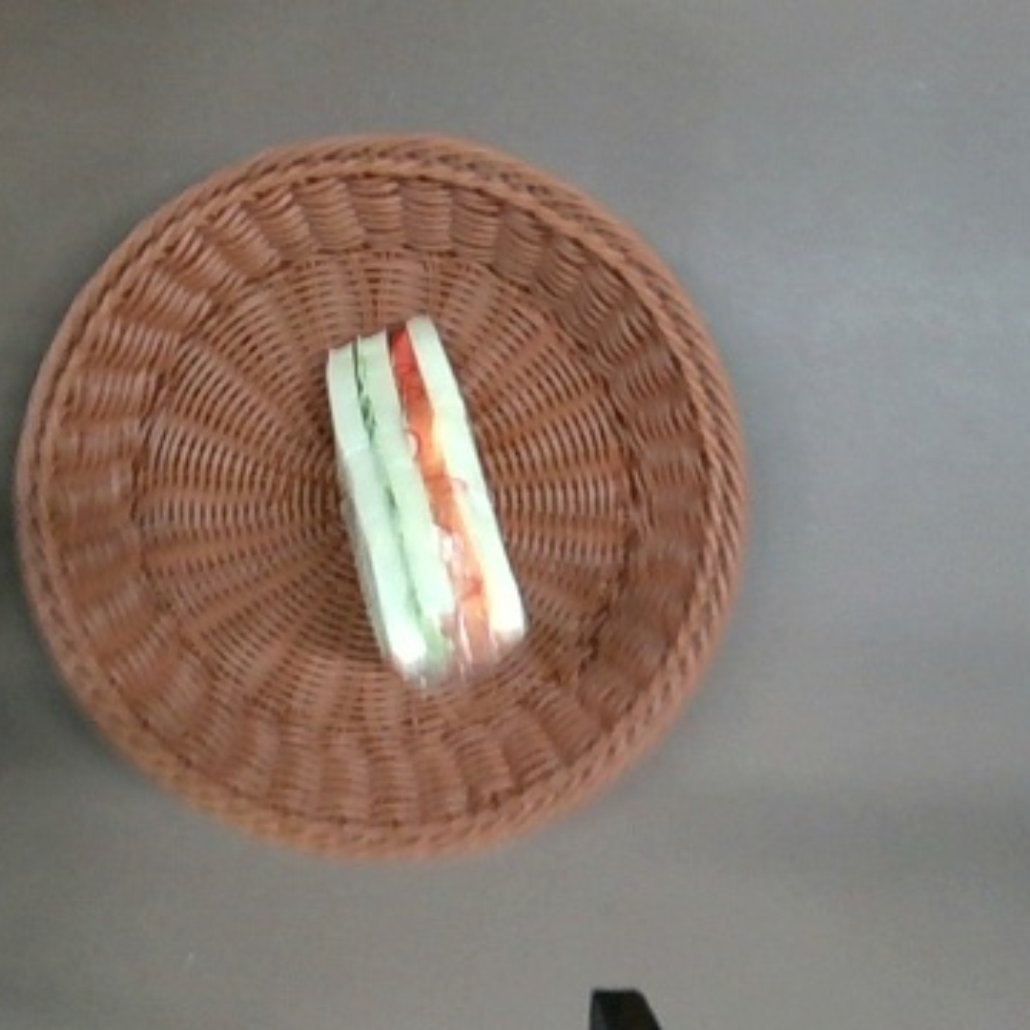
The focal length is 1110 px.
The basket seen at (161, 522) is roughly 29.3 centimeters across.
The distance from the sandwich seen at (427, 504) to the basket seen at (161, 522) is 13.9 centimeters.
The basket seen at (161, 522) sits 48.2 centimeters from the camera.
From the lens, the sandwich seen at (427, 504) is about 40.4 centimeters away.
